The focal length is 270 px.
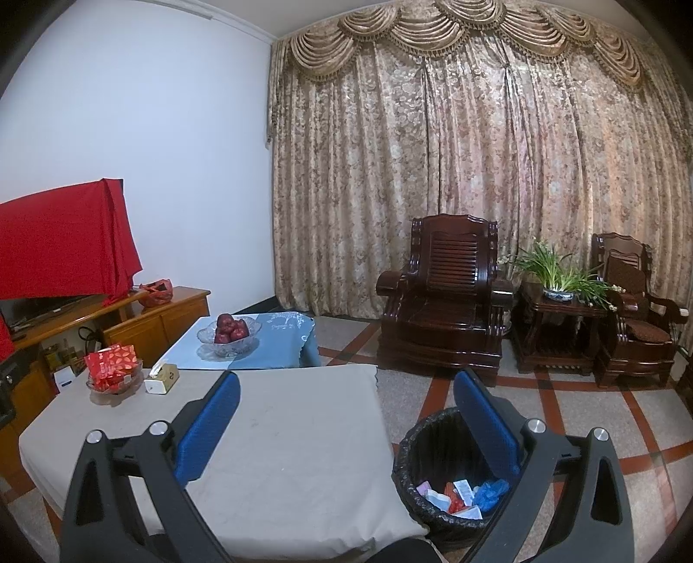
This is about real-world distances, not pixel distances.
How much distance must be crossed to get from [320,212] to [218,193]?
1.012 m

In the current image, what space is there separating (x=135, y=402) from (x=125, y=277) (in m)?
0.850

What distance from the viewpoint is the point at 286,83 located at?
231.1 centimetres

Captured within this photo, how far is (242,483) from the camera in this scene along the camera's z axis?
0.408 metres

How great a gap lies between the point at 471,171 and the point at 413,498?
2221 mm

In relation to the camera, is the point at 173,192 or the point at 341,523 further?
the point at 173,192

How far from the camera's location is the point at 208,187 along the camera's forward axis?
1.977m

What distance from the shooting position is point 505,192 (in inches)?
69.78

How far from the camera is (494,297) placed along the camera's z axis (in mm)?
1283

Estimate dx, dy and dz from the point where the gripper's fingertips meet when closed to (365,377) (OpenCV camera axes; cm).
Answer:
(5.6, 21.8, 66.6)

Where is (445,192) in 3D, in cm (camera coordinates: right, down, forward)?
(80.9, -84.0, 196.0)

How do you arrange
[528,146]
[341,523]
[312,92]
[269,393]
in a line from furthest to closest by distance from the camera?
1. [312,92]
2. [528,146]
3. [269,393]
4. [341,523]

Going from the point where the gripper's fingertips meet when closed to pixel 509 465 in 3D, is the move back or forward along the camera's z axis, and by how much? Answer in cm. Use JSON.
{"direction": "back", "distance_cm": 6.6}

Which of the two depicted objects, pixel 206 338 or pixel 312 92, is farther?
pixel 312 92

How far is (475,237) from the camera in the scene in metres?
1.860

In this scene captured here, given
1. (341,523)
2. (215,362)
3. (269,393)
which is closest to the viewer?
(341,523)

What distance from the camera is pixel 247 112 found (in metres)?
2.184

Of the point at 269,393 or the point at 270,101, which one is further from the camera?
the point at 270,101

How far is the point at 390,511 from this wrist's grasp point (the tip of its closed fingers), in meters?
0.417

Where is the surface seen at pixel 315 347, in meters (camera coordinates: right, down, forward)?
(-0.177, 0.298, 1.485)

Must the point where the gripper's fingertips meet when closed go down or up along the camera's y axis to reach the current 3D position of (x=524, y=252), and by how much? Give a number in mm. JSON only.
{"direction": "up", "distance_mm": 355}

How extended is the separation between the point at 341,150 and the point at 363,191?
48.2 centimetres

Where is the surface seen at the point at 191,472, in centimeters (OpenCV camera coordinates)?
(-5.3, 6.0, 6.4)

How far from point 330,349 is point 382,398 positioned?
0.724m

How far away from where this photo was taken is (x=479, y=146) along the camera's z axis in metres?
1.767

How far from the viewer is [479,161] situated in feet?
5.914

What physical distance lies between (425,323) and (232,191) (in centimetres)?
207.1
